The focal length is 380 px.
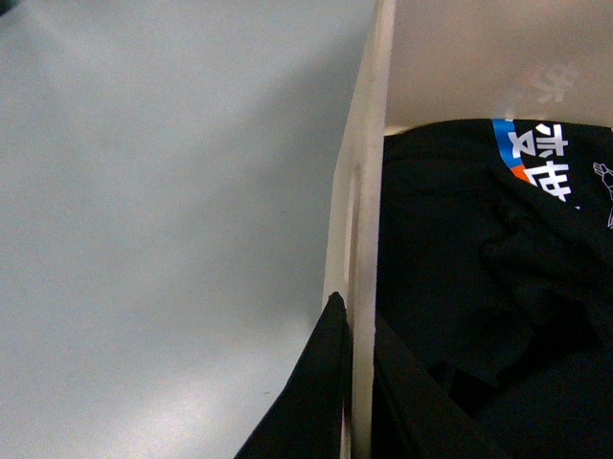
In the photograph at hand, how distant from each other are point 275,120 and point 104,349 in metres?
0.238

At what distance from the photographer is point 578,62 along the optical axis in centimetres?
21.1

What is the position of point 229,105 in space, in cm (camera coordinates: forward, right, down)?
(33.6, -6.7, -11.4)

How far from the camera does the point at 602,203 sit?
0.258m

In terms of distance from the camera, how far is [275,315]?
315mm

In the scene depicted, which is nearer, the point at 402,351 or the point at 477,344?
the point at 402,351

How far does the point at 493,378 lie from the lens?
0.237 m

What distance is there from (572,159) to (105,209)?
362 millimetres

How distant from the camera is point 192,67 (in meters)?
0.338

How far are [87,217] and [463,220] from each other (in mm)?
299

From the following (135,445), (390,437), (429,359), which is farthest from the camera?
(135,445)

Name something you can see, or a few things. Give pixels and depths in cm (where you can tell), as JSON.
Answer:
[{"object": "hamper", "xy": [369, 191]}, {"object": "pale grey floor", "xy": [145, 240], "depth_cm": 32.0}, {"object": "slot handle", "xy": [354, 220]}]

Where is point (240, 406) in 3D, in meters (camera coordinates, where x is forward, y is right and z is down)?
(0.305, -0.052, 0.138)

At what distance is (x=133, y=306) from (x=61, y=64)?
0.222m

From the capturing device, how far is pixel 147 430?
0.983ft

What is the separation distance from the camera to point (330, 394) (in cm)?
6.5

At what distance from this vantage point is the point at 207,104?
33.5 cm
